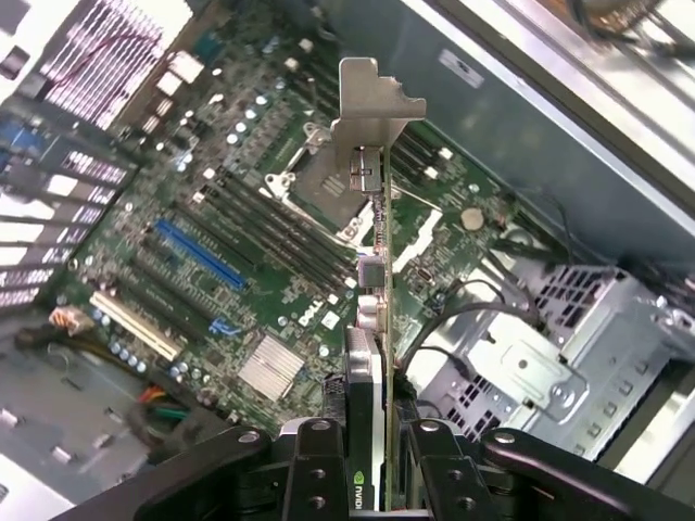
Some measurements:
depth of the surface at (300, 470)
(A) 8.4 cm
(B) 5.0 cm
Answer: (A)
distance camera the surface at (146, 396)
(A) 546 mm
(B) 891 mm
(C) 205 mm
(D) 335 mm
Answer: (D)
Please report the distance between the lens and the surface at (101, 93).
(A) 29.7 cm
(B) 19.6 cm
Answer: (A)
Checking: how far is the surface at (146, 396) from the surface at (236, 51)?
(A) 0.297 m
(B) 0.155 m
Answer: (A)
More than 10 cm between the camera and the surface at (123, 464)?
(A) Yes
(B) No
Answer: (A)
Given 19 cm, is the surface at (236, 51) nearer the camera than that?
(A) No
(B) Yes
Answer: (A)
